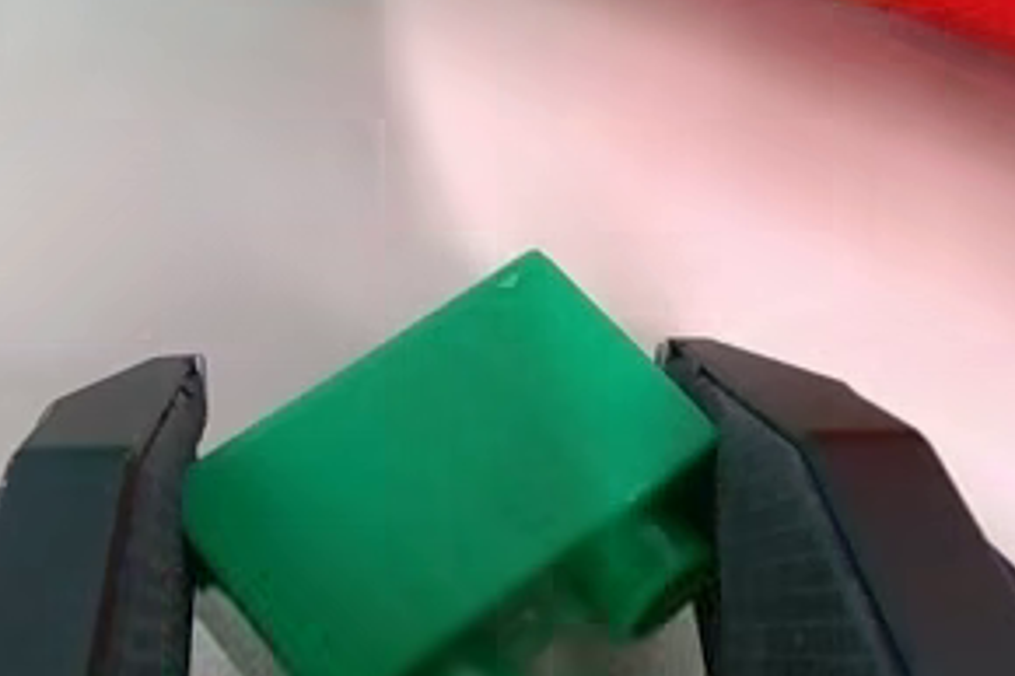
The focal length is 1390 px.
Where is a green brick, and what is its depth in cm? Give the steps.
Location: (449, 509)
Opposite edges: (270, 657), (681, 390)
Apparent size = sqrt((681 - 270)^2 + (657 - 390)^2) = 490 px
True size ≈ 3.0 cm
Depth = focal length * true size / apparent size = 1390 * 3.0 / 490 = 8.5 cm
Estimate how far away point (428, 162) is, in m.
0.119
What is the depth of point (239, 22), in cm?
12.8
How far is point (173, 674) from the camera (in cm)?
8.6
